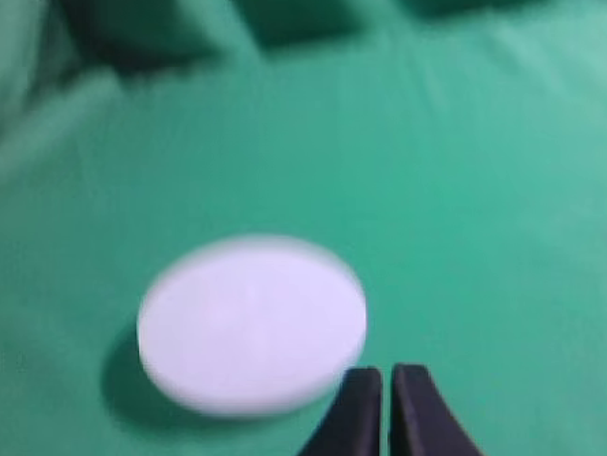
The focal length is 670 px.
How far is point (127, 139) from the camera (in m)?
0.578
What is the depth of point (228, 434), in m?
0.304
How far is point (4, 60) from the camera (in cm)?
58.7
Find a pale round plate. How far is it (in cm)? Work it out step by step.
Position in the image: (254, 324)
Edges: (137, 330), (366, 320)
Span in the image = √((366 − 137)² + (330 − 320)²) = 229 px
Real span ≈ 11.7 cm
Distance from the camera = focal length × real span / span in the image = 670 × 11.7 / 229 = 34.2 cm
